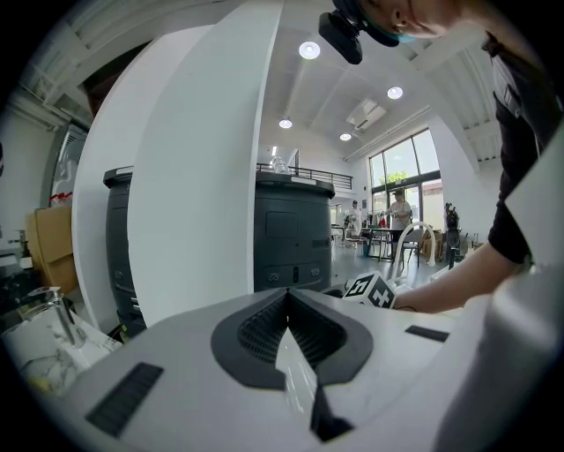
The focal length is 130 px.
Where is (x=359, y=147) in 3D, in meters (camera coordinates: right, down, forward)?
(3.289, -3.380, 4.898)

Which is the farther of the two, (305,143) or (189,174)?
(305,143)

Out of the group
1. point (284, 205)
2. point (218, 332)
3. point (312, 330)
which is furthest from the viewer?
point (284, 205)

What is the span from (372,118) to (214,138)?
20.279ft

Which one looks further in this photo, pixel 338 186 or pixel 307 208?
pixel 338 186

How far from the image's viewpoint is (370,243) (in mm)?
3090

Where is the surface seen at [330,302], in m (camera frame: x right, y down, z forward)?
(0.032, 0.053, 0.081)

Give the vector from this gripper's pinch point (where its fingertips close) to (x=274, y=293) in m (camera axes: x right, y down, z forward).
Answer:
(-0.016, 0.000, -0.013)

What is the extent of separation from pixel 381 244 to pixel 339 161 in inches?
176.05

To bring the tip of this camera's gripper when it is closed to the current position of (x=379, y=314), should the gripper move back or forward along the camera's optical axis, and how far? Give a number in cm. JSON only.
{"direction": "back", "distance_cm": 5.2}

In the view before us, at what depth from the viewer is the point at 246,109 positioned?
172 millimetres

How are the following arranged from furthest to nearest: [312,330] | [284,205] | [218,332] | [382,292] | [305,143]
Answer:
[305,143] → [284,205] → [382,292] → [312,330] → [218,332]

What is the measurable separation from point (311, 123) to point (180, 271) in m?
6.23

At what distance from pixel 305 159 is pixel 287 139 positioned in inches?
45.64

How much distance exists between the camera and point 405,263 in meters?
2.25

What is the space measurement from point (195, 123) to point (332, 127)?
633.0 centimetres

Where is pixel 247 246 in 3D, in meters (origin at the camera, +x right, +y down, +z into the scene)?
(-0.052, 0.030, 0.180)

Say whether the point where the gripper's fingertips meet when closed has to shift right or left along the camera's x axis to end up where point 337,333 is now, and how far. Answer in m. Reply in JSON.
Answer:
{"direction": "right", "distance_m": 0.019}

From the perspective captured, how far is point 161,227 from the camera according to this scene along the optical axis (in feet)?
0.49

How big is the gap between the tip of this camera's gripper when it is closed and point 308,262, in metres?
0.59

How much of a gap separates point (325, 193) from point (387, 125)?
5507 millimetres

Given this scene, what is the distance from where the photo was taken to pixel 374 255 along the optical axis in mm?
3004

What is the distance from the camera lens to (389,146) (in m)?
3.99

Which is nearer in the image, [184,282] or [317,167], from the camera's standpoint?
[184,282]

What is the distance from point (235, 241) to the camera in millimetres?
176

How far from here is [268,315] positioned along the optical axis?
79 millimetres

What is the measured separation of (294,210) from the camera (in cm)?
63.7
